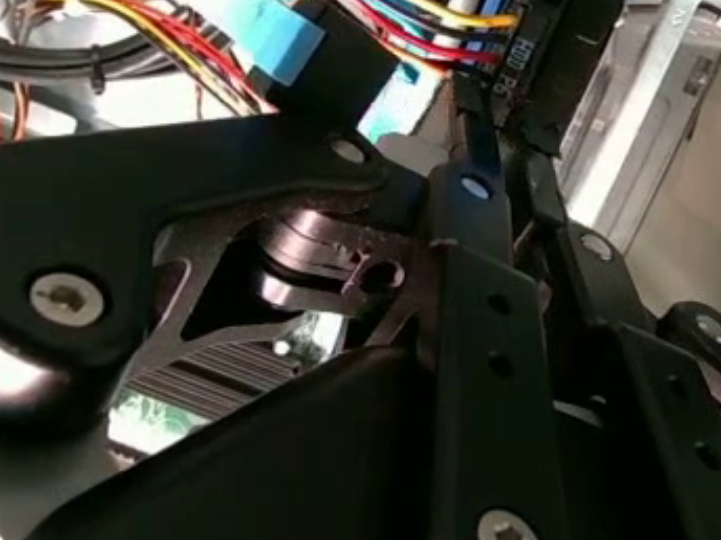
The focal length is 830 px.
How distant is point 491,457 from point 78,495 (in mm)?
33

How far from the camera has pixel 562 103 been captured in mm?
160

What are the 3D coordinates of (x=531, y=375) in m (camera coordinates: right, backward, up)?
(0.017, -0.084, -0.011)

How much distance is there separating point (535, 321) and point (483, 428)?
2.2cm

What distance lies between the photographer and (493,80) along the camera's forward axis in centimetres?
15.9

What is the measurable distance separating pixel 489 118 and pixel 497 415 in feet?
0.271

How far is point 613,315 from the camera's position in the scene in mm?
110

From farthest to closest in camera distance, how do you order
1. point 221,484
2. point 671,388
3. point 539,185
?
point 539,185, point 671,388, point 221,484

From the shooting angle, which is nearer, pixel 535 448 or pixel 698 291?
pixel 535 448

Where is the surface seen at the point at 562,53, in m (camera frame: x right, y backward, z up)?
(0.040, -0.157, 0.043)

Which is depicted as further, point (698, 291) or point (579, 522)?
point (698, 291)

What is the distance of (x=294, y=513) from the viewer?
70 millimetres

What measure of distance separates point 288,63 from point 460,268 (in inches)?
1.75

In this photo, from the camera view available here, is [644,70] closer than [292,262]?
No

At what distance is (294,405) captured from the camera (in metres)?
0.080

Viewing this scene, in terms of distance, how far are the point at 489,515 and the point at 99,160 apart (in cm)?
5.3

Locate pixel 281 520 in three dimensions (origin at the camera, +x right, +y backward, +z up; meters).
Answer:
(-0.006, -0.068, -0.020)

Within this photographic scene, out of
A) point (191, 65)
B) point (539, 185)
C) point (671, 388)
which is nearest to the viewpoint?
point (671, 388)

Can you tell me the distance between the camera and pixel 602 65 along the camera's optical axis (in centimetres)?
16.1

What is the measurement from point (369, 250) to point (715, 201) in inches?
6.95

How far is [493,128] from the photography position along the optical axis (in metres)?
0.144

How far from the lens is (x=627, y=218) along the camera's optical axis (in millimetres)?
319

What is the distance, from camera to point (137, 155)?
92mm
